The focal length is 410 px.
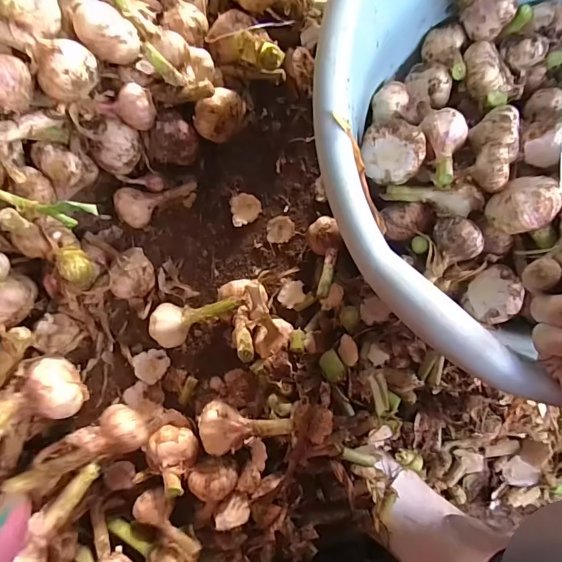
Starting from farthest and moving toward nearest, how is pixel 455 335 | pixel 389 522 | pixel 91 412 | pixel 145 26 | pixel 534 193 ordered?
1. pixel 91 412
2. pixel 389 522
3. pixel 145 26
4. pixel 534 193
5. pixel 455 335

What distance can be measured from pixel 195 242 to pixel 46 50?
228 millimetres

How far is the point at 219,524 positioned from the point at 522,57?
60.3 cm

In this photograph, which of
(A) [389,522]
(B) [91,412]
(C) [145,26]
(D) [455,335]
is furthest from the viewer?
(B) [91,412]

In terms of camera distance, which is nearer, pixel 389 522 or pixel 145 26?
pixel 145 26

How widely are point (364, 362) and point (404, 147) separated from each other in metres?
0.228

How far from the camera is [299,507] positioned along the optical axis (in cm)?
47.6

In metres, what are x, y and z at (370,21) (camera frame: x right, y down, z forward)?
(0.075, -0.214, 0.340)

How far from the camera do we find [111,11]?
0.393m

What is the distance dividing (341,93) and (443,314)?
17.3 centimetres

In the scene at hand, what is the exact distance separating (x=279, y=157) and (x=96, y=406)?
378 mm

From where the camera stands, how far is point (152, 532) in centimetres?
48.2

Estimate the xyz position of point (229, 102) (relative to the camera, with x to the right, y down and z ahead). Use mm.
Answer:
(-53, -188, 442)

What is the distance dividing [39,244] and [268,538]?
407 mm

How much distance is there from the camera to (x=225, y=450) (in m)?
0.462

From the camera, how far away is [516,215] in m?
0.355

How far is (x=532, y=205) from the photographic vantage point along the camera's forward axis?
0.351 metres

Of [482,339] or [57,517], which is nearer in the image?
[482,339]

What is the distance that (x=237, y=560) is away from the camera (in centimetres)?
47.8

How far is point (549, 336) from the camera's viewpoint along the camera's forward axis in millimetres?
260

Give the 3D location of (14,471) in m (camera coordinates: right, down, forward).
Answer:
(-0.281, 0.202, 0.444)

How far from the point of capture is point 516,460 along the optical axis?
527 millimetres

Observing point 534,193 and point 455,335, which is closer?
point 455,335
